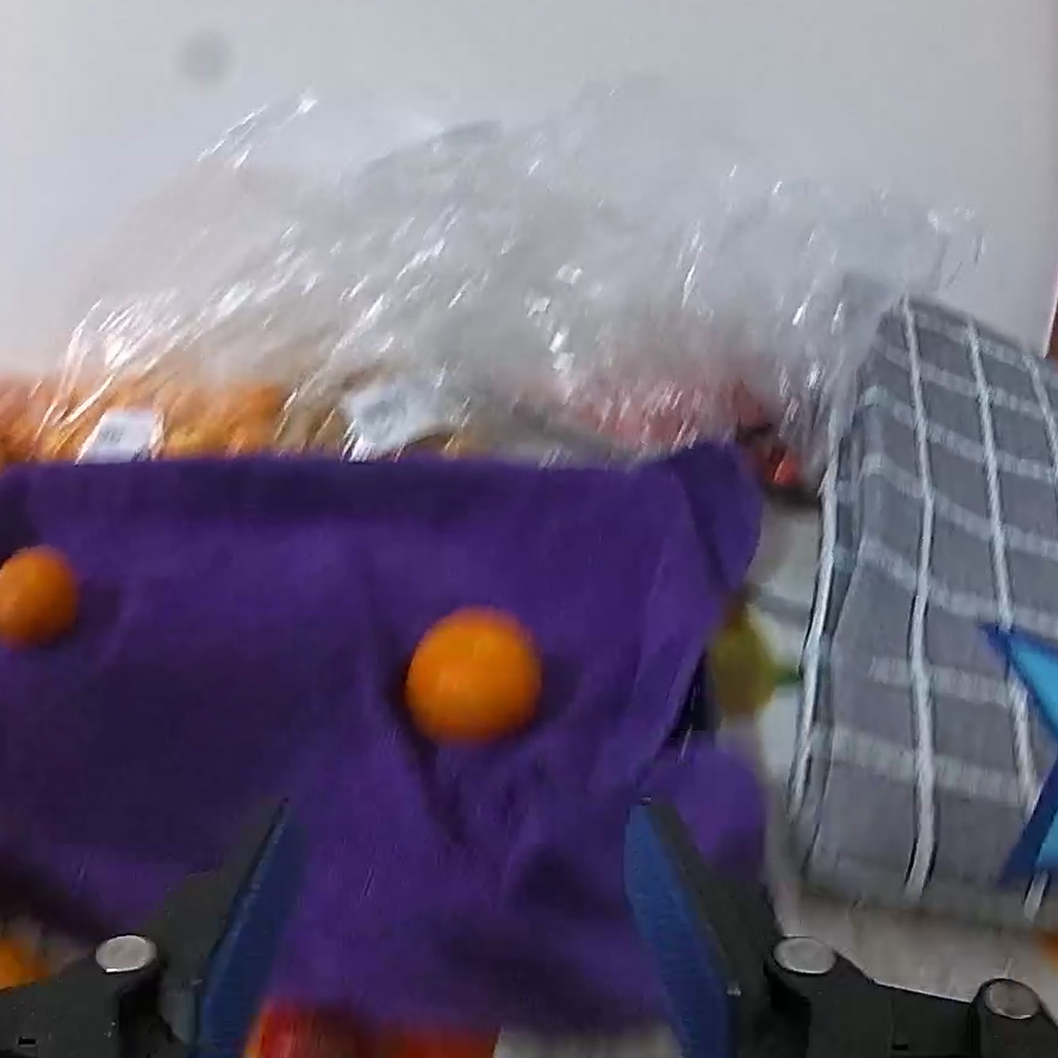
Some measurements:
If someone accidentally deleted half the image and the part of the grey checked cushion located at (983, 489) survived, which half went, right or left?
left

To keep the part of the grey checked cushion located at (983, 489) in the shot while discarding one half, left or right, which half goes?
left

